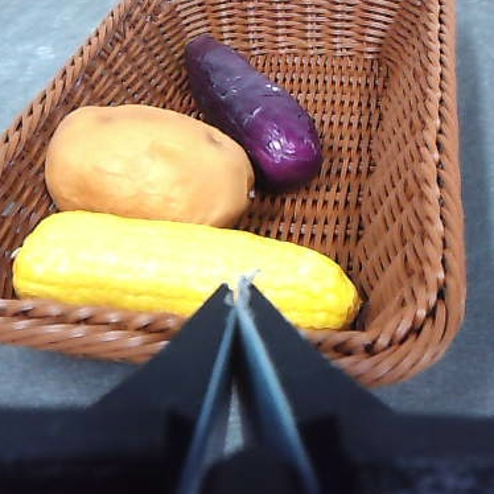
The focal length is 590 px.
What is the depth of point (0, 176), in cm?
24.7
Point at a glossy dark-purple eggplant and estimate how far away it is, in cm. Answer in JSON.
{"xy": [252, 111], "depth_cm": 27.7}
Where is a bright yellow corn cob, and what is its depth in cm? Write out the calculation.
Position in the image: (128, 260)
Opposite edges: (17, 252), (355, 287)
Size in pixels = sqrt((355 - 17)**2 + (287 - 252)**2) = 340 px
Real size ~ 12.6 cm
Depth = focal length * real size / size in pixels = 590 * 12.6 / 340 = 21.9 cm
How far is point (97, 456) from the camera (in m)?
0.053
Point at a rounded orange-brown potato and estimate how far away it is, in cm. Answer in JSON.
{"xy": [148, 164], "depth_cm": 23.5}
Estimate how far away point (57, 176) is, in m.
0.248
